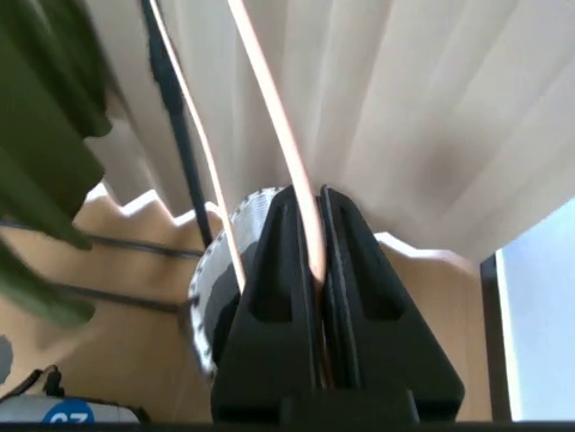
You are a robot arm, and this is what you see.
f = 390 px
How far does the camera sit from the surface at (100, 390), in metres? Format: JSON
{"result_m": 0.953}

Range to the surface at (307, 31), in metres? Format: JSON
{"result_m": 0.678}

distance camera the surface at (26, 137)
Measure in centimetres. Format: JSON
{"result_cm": 57.9}

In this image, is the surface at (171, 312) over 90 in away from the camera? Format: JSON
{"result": false}

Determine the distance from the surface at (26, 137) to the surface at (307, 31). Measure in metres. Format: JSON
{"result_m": 0.483}

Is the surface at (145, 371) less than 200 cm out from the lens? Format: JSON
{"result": true}

